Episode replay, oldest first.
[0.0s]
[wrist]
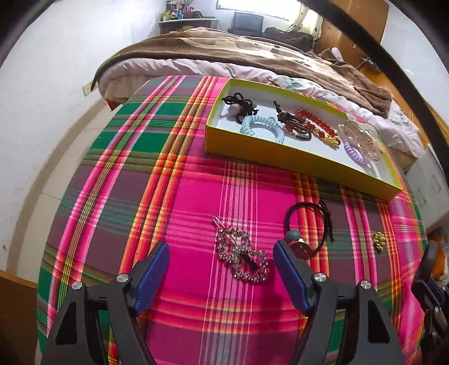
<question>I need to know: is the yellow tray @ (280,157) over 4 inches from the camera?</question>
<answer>yes</answer>
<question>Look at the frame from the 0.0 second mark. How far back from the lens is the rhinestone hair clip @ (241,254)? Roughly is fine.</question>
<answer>5 inches</answer>
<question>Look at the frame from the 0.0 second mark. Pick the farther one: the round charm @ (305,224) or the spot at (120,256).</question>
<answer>the round charm @ (305,224)</answer>
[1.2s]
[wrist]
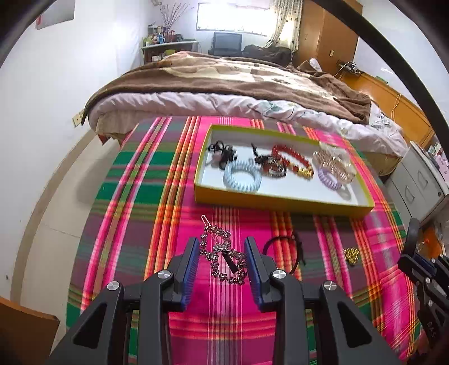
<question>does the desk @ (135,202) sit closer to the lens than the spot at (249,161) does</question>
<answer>yes</answer>
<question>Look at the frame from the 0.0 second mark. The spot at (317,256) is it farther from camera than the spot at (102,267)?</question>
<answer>yes</answer>
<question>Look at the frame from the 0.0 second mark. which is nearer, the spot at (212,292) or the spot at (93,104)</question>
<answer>the spot at (212,292)</answer>
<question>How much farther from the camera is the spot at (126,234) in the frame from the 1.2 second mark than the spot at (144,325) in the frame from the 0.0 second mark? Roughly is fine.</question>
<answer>4 inches</answer>
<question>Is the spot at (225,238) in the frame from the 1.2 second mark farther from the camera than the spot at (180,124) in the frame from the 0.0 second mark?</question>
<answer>no</answer>
